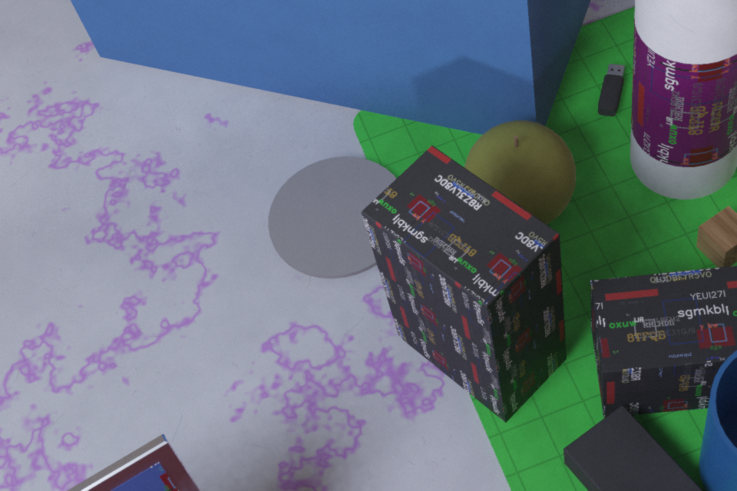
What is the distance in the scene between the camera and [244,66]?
0.982m

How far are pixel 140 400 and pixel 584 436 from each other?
31.0cm

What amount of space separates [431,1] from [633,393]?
0.946ft

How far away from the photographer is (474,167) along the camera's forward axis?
85.7cm

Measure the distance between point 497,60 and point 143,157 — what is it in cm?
30.2

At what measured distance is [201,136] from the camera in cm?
99.1

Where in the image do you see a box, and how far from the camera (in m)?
[470, 280], 0.695 m

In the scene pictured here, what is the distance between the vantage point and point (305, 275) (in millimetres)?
908

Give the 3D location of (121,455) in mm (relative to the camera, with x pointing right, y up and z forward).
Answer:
(-169, -144, 856)

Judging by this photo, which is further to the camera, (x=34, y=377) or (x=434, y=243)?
(x=34, y=377)

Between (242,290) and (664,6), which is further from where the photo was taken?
(242,290)

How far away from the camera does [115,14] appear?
3.232ft

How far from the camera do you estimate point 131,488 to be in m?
0.640

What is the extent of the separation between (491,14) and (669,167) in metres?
0.165

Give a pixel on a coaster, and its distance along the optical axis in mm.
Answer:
[327, 216], 923 mm

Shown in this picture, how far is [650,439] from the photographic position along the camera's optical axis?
771 mm

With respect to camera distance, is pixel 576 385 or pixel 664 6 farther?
pixel 576 385

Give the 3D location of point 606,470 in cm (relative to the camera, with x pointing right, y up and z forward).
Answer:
(14.6, -13.8, 76.6)

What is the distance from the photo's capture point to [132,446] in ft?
2.815
